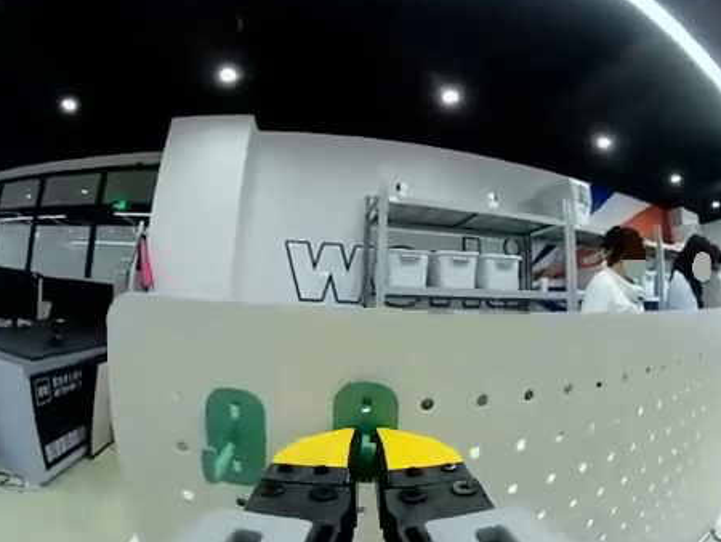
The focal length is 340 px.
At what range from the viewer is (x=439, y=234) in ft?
8.955

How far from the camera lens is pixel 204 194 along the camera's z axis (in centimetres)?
222.2

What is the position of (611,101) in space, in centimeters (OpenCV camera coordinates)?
(229.1, -154.2, 216.6)

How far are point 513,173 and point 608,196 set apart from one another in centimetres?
145.8

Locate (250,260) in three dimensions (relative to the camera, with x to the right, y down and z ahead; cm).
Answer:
(-83.7, -7.9, 249.3)

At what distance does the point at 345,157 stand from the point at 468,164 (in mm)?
1131

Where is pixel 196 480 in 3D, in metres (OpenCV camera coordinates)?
(-0.071, 0.091, 0.114)

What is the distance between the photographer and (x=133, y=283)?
6.467 feet

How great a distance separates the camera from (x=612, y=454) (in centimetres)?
14.2

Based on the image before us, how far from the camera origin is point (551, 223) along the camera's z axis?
2237 mm

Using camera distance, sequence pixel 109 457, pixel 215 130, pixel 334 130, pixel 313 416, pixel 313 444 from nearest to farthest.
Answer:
pixel 313 444, pixel 313 416, pixel 109 457, pixel 215 130, pixel 334 130

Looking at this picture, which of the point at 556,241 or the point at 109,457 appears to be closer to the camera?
the point at 109,457

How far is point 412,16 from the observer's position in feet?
6.006

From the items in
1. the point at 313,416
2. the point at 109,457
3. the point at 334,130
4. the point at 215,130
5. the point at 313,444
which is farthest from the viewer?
the point at 334,130

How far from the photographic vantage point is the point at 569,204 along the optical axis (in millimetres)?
2241

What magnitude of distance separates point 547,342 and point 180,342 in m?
0.162

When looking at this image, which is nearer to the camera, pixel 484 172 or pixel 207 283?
pixel 207 283

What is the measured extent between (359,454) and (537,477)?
107 millimetres

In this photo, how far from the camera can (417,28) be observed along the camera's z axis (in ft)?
6.331

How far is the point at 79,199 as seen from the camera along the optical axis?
8.905 ft

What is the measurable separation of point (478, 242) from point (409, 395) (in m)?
2.849

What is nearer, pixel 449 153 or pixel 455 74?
pixel 455 74

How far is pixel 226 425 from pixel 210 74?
3077 mm
